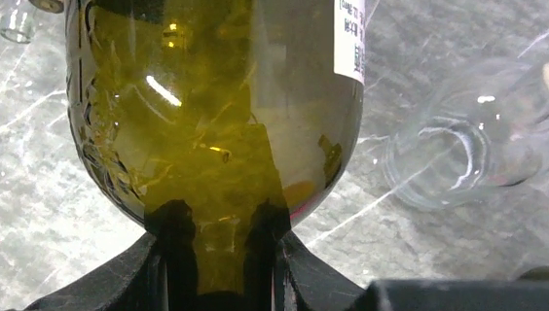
pixel (288, 195) depth value (mm): 100
pixel (87, 8) depth (mm): 94
pixel (206, 293) ↔ pixel (527, 1) distance (mm): 503
pixel (356, 262) distance from lens (mm): 405
closer to viewer pixel (527, 1) vs pixel (183, 127): pixel (183, 127)
depth reading for pixel (303, 92) (mm): 92
pixel (206, 293) depth from viewpoint (mm): 104
